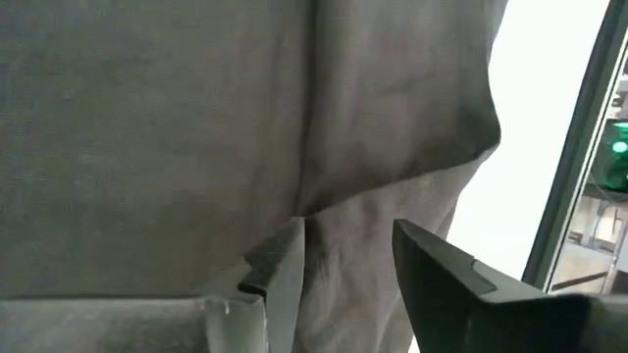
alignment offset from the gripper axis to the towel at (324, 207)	0.008 m left, then 0.003 m up
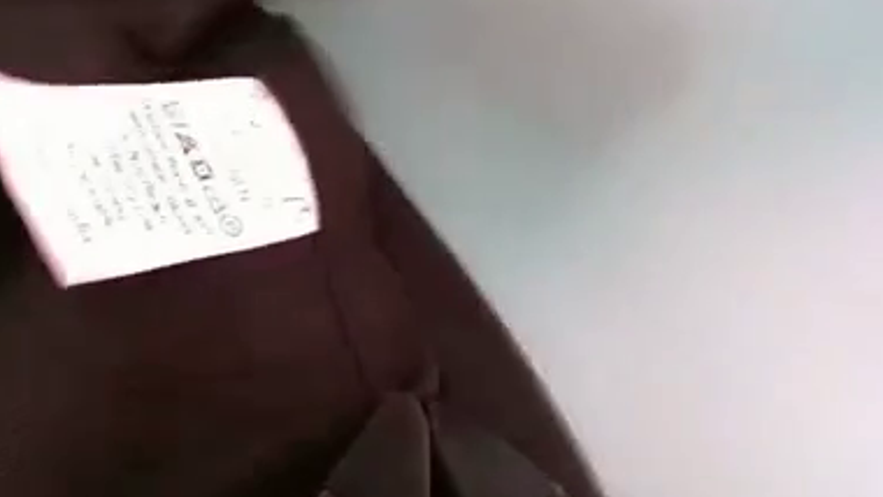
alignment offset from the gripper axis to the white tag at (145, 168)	0.048 m left, then 0.029 m up
